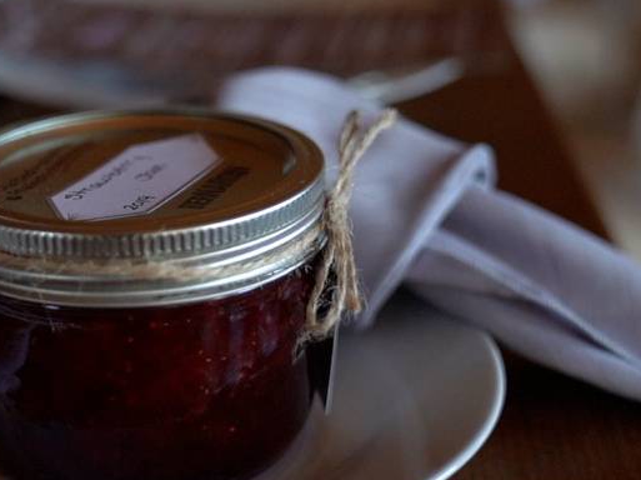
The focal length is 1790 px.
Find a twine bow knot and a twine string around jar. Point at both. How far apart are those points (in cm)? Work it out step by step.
Twine bow knot: at (341, 234), depth ≈ 40.2 cm
Twine string around jar: at (303, 244), depth ≈ 39.2 cm
Offset in the image plane ≈ 1.0 cm
Depth offset = 40.2 - 39.2 = 1.0 cm
Straight-line distance = sqrt(offset in the image plane^2 + depth offset^2) = sqrt(1.0^2 + 1.0^2) = 1.4 cm
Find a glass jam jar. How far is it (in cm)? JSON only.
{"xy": [134, 298], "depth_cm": 37.5}
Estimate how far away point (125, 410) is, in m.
0.386
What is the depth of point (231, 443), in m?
0.396
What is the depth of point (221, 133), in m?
0.435
